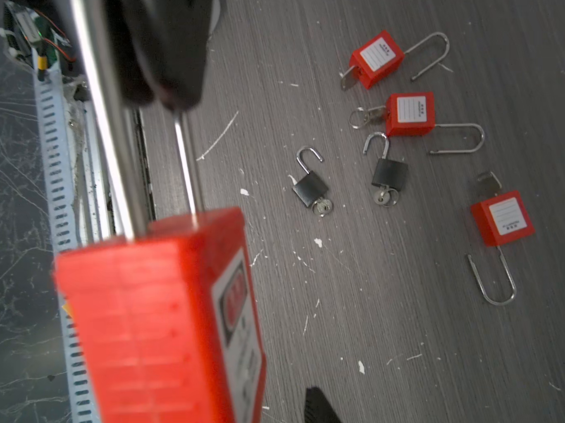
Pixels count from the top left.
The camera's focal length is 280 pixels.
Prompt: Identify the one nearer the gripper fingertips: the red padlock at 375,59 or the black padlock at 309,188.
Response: The black padlock

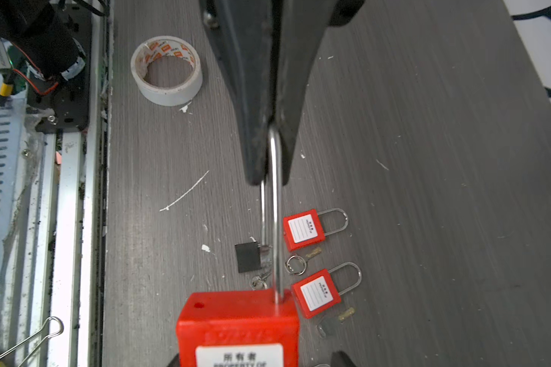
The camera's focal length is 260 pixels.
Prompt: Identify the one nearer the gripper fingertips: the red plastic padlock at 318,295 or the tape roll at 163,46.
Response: The red plastic padlock

